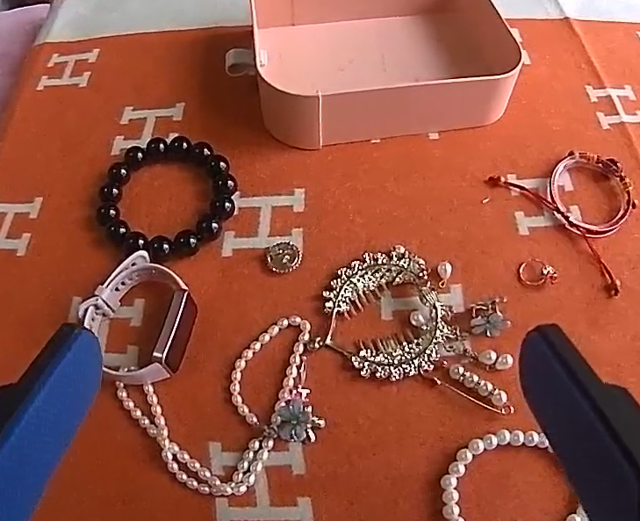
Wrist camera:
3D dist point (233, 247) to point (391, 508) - 16.8 cm
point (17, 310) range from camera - 28.8 cm
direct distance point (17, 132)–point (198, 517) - 30.0 cm
